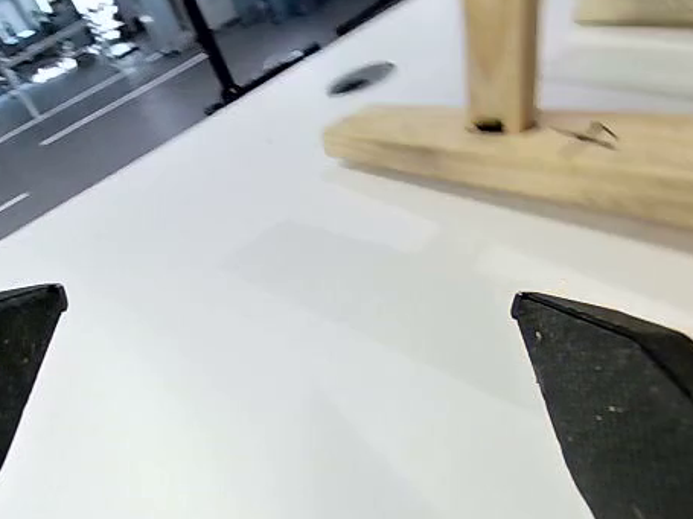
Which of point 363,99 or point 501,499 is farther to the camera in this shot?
point 363,99

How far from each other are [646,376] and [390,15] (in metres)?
0.531

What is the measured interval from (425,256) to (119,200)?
0.300 meters

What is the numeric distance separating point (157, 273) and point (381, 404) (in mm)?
181

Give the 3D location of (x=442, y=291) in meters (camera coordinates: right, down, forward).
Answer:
(0.039, 0.013, 0.195)

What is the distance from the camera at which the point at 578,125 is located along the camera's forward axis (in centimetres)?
20.4

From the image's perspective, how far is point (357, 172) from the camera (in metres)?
0.292

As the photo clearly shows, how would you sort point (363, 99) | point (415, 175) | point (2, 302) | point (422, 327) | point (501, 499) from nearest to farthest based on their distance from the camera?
point (2, 302) < point (501, 499) < point (422, 327) < point (415, 175) < point (363, 99)

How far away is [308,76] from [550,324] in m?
0.431

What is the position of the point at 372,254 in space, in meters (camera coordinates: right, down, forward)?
(0.012, -0.002, 0.226)

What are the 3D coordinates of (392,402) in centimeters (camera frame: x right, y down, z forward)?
(1.6, 5.0, 16.4)

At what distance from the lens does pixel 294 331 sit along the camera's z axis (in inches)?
8.11

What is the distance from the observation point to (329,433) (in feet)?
0.534

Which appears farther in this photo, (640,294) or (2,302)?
(640,294)

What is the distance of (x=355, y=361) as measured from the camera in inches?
7.19

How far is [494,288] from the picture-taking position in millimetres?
188

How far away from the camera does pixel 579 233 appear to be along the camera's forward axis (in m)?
0.195

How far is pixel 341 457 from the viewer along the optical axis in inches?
6.10

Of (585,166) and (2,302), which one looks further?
(585,166)

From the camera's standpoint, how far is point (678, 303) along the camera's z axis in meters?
0.159

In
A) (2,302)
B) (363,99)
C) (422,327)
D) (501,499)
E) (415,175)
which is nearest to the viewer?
(2,302)

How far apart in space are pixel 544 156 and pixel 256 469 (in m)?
0.165

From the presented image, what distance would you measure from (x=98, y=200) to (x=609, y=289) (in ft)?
1.330
